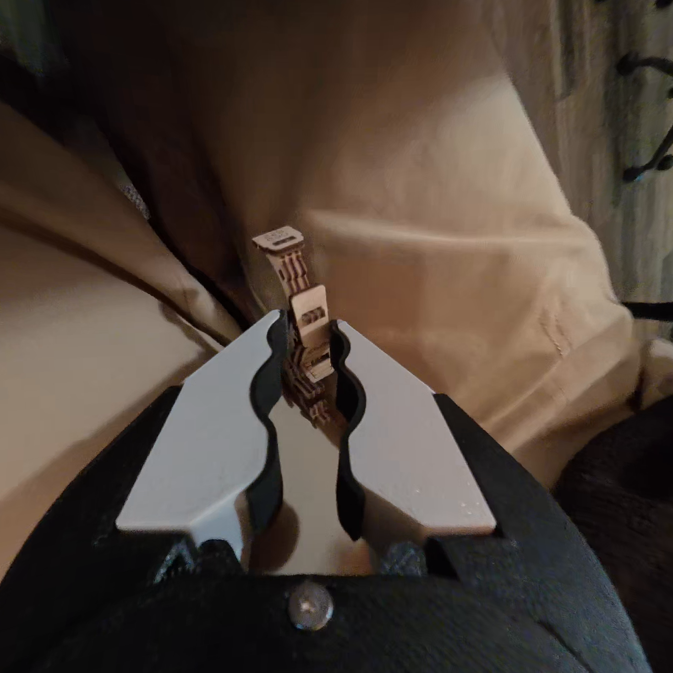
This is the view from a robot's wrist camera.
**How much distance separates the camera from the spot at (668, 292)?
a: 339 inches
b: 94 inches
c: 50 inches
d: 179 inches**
b

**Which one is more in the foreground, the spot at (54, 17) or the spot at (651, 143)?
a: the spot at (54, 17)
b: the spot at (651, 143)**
a

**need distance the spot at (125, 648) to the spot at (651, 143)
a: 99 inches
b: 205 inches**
a

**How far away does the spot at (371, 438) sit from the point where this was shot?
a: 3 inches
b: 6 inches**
a

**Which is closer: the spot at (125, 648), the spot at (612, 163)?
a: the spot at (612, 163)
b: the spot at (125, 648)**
b

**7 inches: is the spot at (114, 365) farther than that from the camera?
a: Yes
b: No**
b

